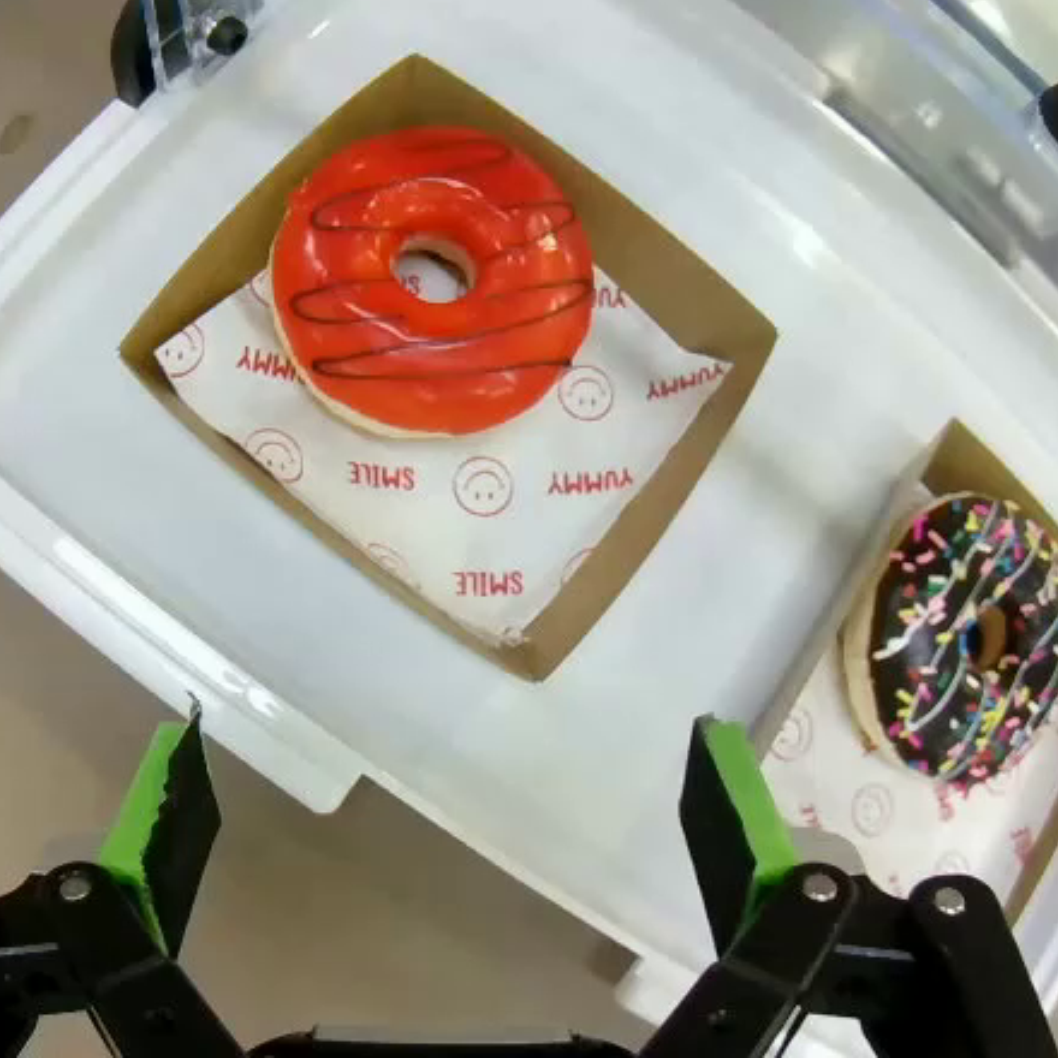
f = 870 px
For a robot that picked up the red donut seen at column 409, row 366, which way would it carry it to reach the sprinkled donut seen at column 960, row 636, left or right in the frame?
right
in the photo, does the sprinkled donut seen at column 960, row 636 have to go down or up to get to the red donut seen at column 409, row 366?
up
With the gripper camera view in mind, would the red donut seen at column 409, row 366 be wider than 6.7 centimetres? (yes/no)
Yes
